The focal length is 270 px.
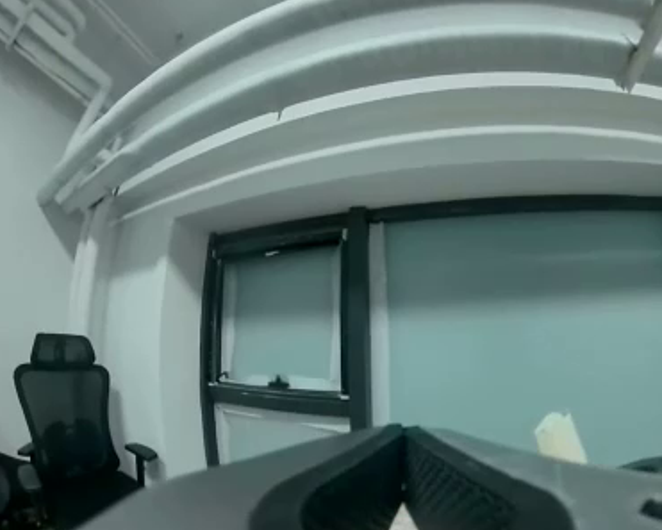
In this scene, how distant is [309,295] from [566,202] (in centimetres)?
131.4

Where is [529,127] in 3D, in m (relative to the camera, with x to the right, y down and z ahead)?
(0.703, -0.551, 0.785)

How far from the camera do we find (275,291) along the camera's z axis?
4.766 feet

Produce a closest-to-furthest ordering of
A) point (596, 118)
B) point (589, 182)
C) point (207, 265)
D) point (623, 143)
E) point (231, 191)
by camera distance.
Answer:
point (623, 143)
point (596, 118)
point (589, 182)
point (231, 191)
point (207, 265)

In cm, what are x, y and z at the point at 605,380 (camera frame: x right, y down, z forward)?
(112.7, 48.3, 68.3)

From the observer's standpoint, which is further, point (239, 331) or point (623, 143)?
point (239, 331)

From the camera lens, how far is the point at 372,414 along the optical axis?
1.05 metres

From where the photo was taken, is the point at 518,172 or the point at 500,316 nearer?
the point at 518,172

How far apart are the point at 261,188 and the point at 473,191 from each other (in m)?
0.91

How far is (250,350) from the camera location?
1.44m

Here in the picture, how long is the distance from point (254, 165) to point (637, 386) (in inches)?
80.18

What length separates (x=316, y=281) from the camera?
1362mm

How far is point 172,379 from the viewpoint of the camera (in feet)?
4.13

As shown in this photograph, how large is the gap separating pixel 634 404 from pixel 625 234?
811 millimetres

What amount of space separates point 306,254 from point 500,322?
99.5 centimetres

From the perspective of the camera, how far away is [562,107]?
70.3 cm

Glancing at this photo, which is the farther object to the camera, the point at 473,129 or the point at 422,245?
the point at 422,245

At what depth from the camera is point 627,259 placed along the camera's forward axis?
2.474ft

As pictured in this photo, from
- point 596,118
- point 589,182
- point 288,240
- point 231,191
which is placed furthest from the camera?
point 288,240

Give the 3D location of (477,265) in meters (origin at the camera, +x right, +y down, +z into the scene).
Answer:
(0.632, -0.010, 1.059)

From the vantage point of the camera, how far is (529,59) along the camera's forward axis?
57.8 centimetres

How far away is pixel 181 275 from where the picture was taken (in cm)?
142.6

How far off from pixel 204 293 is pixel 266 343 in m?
0.47
